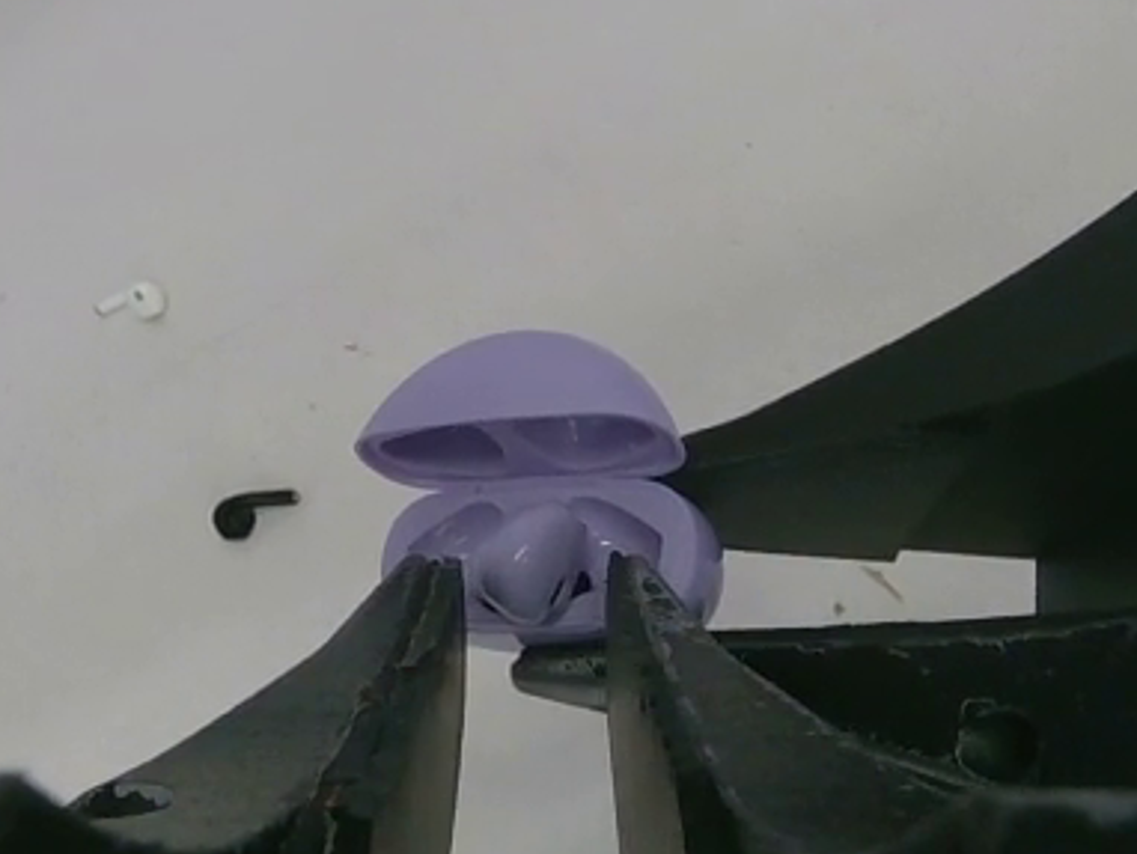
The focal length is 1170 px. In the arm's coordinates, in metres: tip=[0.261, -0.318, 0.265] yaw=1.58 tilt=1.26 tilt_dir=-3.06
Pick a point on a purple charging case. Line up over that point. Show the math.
Purple charging case: pixel (540, 441)
Going straight down, the gripper lands at: (548, 600)
Error right in the image ≈ 0.001 m
Error up in the image ≈ 0.020 m
Image right, in the arm's axes = (cos(yaw), sin(yaw)) = (cos(1.58), sin(1.58)) = (-0.009, 1.000)
Image up, in the arm's axes = (-sin(yaw), cos(yaw)) = (-1.000, -0.009)
Move = error right × image right + error up × image up = 0.001 × (-0.009, 1.000) + 0.020 × (-1.000, -0.009) = (-0.020, 0.001) m
New position = tip + move = (0.261, -0.318) + (-0.020, 0.001) = (0.241, -0.317) m
Distance to move = √((-0.020)² + 0.001²) = 0.02002 m
Lined up to begin with (within 0.02 m)? 0.02002 ≥ 0.02, so no
